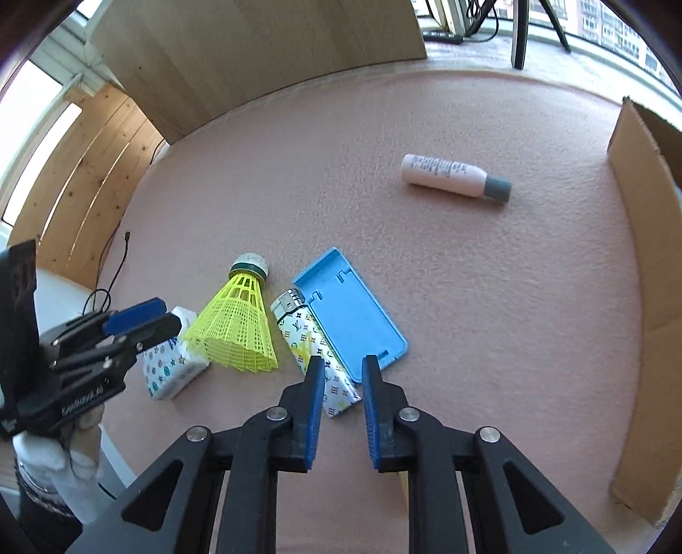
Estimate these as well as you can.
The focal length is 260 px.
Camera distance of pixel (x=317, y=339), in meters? 0.150m.
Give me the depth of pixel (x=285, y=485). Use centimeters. 13.6cm.
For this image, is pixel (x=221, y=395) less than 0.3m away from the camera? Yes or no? Yes.
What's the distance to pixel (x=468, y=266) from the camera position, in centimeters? 13.5cm.
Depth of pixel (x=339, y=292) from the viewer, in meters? 0.158m.
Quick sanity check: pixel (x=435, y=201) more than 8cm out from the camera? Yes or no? Yes.
